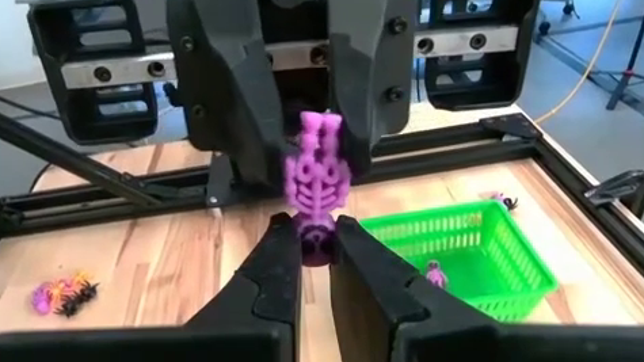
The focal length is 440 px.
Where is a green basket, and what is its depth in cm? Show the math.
Pixel: (463, 250)
Endpoints: (444, 274), (499, 202)
Size in the image = √((499 - 444)² + (274 - 202)²) = 91 px
Actual size ≈ 9.2 cm
Distance from the camera = focal length · actual size / size in the image = 440 · 9.2 / 91 = 44.5 cm
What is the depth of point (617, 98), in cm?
211.6
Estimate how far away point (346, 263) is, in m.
0.081
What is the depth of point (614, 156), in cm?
181.1
